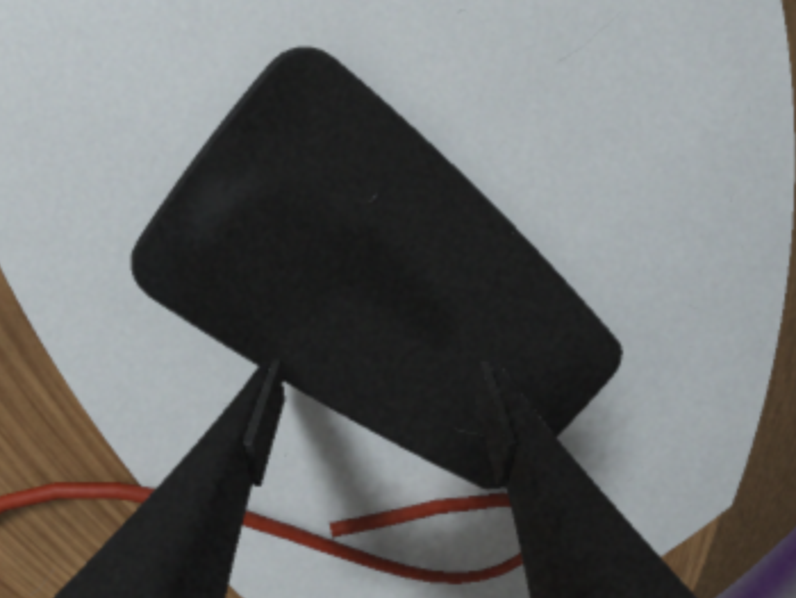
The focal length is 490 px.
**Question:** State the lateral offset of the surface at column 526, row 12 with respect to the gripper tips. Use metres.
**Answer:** right 0.040 m

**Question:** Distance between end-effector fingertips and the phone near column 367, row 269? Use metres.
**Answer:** 0.030 m

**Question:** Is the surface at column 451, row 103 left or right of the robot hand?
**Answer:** right

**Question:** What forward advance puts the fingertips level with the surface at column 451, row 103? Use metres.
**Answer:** 0.023 m

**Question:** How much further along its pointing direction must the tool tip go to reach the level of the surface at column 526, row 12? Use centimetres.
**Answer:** 2.9 cm

